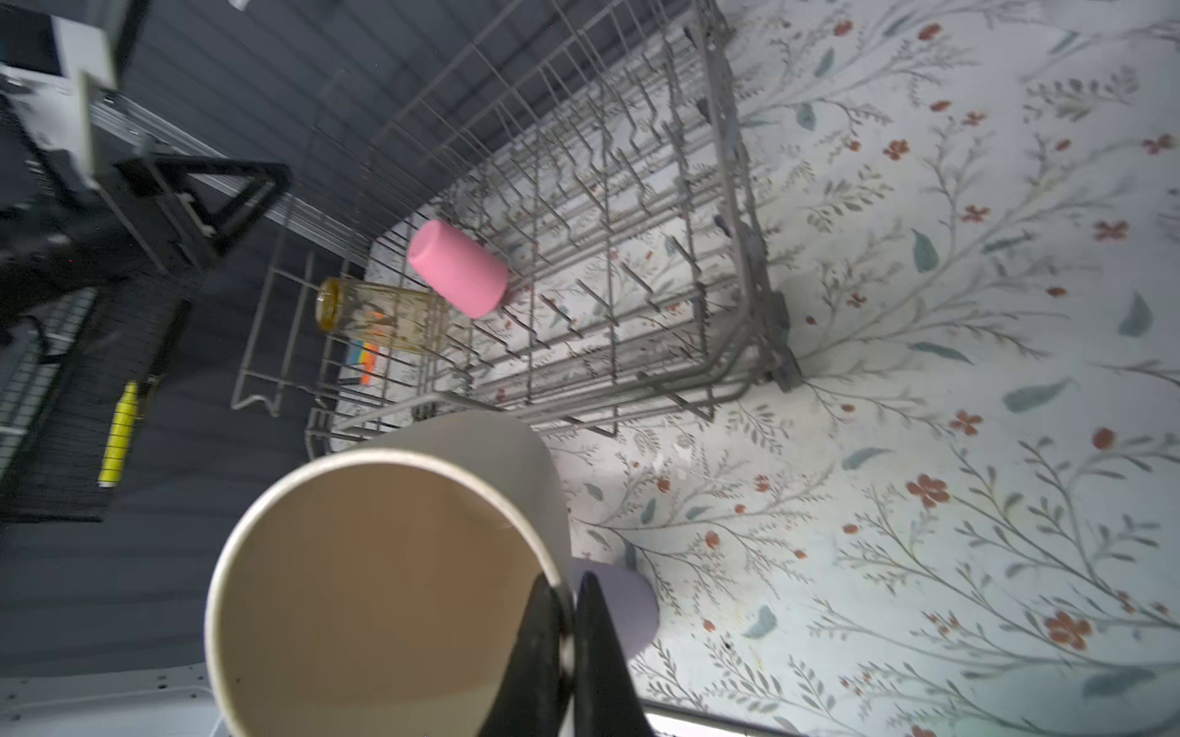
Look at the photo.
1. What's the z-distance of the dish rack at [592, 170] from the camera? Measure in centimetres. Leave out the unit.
55.7
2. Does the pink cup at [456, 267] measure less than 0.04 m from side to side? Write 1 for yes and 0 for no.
0
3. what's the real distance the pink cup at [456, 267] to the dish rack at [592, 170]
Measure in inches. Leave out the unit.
9.0
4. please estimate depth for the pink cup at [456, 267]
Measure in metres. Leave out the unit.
0.475
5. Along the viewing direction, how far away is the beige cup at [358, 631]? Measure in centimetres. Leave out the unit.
11.4
